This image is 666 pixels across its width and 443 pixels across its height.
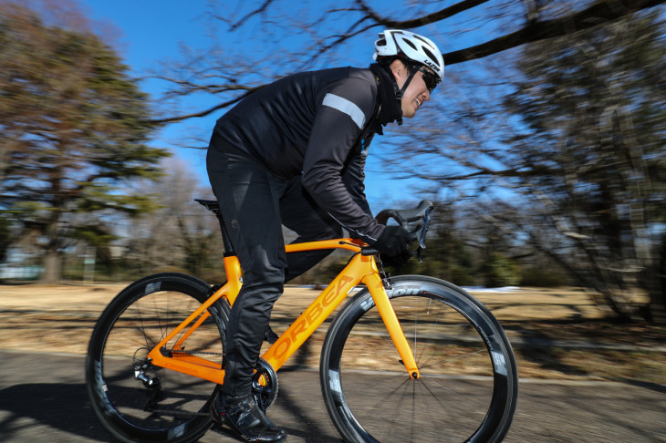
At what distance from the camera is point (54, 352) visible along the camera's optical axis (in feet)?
15.9

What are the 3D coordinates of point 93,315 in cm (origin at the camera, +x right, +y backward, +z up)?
(-374, -734, -147)

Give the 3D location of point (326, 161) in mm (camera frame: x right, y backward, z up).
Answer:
(-32, -2215, 282)

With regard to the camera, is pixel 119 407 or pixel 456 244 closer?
pixel 119 407

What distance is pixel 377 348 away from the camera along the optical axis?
3.33 meters

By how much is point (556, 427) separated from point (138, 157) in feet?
63.0

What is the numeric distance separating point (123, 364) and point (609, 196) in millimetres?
5640

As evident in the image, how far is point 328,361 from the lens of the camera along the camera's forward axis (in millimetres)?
2354

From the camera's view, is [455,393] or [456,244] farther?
[456,244]

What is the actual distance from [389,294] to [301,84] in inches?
46.6

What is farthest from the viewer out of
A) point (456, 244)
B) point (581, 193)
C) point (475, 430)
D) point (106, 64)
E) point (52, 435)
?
point (106, 64)

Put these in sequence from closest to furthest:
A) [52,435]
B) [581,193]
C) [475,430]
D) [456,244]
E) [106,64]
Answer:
1. [475,430]
2. [52,435]
3. [581,193]
4. [456,244]
5. [106,64]

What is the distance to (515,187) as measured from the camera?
20.3ft

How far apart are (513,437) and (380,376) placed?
3.73 ft

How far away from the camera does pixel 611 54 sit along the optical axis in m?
5.41

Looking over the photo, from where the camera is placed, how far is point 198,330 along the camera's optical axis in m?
2.78

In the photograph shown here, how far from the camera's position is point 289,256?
2740mm

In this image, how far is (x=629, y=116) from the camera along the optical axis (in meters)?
5.36

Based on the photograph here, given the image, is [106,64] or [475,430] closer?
[475,430]

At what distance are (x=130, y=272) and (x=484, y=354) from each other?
903 inches

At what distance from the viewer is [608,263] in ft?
19.7

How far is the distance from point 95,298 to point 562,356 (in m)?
10.7

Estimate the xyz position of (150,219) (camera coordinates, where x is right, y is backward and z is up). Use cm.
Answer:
(-899, -2322, 11)
